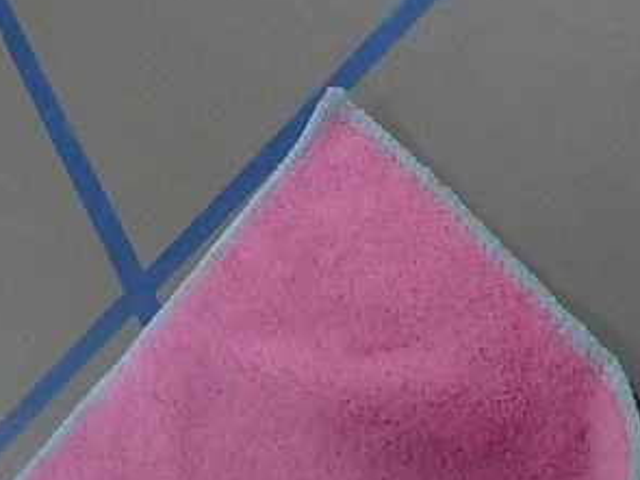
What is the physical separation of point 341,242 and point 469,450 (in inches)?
3.09

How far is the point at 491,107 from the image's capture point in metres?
0.284

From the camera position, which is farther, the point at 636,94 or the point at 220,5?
the point at 220,5

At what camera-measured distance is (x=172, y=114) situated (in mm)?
369

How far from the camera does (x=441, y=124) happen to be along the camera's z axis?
0.294 metres

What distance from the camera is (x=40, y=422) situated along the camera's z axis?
1.194ft

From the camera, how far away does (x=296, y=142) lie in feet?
1.077

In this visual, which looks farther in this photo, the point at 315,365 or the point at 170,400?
the point at 170,400

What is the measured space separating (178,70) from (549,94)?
153mm

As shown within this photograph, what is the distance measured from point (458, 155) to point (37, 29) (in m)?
0.225

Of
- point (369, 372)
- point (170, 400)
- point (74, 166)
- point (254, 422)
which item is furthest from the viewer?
point (74, 166)

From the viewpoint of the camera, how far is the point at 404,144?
30.0cm

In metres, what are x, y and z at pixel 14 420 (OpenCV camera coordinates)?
(-0.106, 0.063, 0.373)

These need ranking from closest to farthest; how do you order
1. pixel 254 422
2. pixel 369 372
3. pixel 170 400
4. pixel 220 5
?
pixel 369 372 < pixel 254 422 < pixel 170 400 < pixel 220 5

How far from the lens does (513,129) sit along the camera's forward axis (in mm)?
278

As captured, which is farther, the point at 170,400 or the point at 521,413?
the point at 170,400

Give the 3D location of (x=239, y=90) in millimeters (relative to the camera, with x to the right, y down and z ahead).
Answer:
(-27, -52, 351)

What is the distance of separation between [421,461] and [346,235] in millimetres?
74

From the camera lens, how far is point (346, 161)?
0.311 meters

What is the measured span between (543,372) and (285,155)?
12.1 centimetres

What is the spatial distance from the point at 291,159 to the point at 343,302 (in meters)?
0.057

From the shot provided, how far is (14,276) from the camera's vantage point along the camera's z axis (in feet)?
1.303

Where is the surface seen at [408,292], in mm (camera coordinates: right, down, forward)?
(25, 15, 281)
